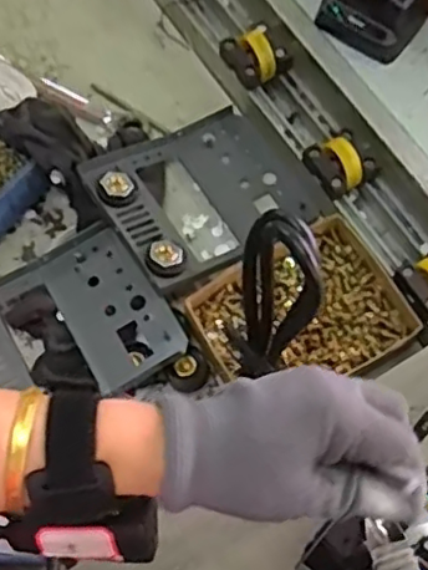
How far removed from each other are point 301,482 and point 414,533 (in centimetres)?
11.2

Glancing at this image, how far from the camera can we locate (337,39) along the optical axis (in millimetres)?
744

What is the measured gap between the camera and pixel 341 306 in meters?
0.670

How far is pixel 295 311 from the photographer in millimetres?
474

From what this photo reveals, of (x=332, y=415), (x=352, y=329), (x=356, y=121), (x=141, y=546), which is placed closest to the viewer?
(x=332, y=415)

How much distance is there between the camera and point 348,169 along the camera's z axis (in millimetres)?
705

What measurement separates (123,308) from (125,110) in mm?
231

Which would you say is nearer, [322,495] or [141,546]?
[322,495]

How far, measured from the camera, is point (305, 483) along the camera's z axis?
1.015ft

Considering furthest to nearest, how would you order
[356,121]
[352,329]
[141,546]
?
[356,121], [352,329], [141,546]

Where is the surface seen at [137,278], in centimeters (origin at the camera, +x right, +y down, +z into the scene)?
(-6.8, -0.3, 68.2)

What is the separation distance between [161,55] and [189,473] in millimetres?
613

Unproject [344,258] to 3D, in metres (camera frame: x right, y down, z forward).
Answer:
(0.121, -0.022, 0.696)

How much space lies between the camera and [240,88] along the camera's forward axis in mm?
779

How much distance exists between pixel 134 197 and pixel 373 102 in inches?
9.44

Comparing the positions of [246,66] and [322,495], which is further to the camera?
[246,66]

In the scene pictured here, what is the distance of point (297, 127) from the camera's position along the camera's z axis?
773mm

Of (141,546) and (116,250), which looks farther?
(116,250)

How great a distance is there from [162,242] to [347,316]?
18.0 cm

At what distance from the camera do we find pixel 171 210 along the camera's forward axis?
0.747m

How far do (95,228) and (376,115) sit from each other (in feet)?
0.923

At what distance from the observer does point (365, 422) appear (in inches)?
12.26

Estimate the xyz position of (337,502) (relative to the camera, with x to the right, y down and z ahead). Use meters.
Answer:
(0.055, 0.097, 0.317)
